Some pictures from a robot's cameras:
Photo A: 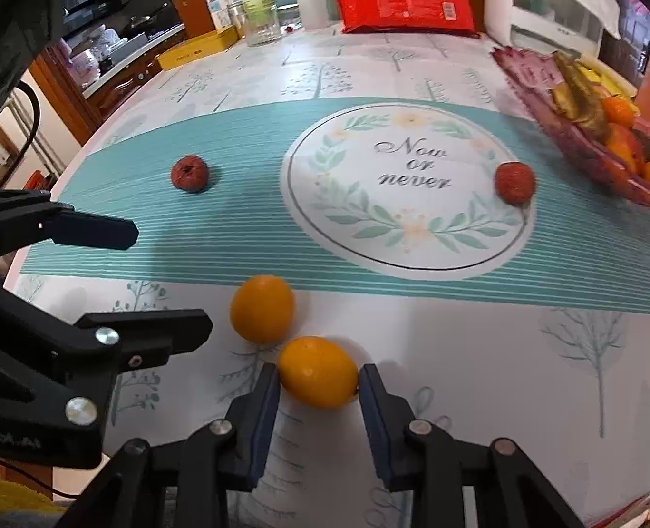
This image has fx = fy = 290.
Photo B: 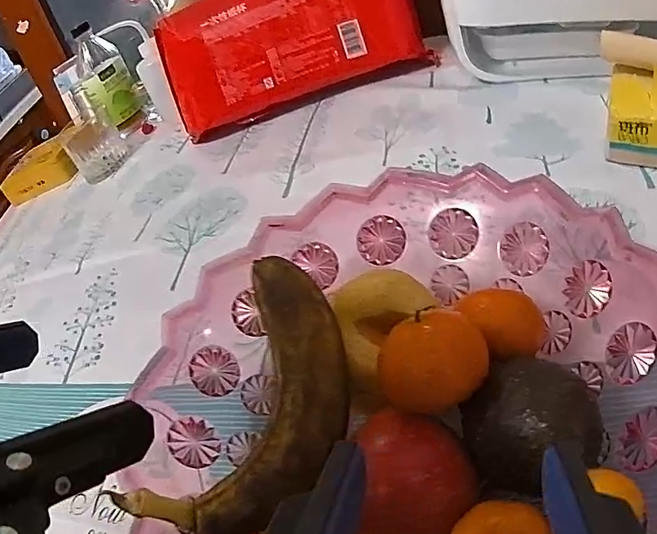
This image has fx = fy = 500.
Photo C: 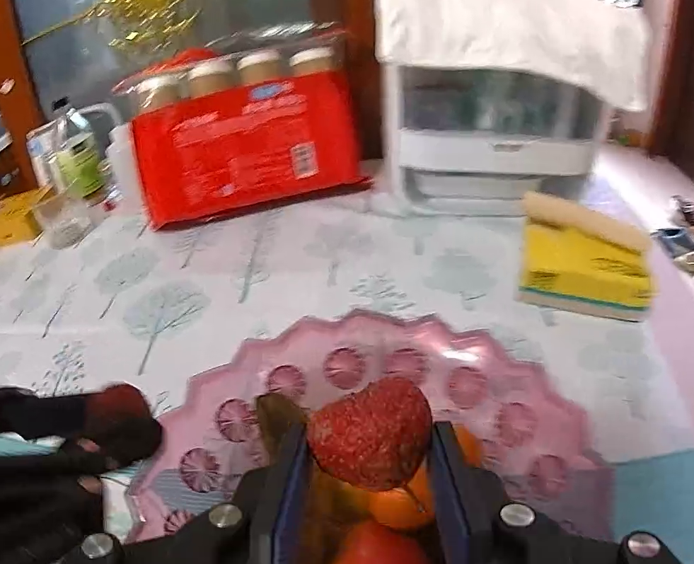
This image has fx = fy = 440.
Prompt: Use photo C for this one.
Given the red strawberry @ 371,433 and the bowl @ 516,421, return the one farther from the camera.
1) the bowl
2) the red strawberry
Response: 1

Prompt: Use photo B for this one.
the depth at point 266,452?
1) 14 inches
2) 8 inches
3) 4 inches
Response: 2

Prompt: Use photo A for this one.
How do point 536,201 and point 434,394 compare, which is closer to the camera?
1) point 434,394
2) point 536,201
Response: 1

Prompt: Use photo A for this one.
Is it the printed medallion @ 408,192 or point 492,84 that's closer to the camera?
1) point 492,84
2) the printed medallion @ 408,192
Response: 2

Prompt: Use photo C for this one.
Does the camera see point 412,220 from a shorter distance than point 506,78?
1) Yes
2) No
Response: 2

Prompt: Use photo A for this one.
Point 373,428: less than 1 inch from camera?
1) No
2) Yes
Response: 1

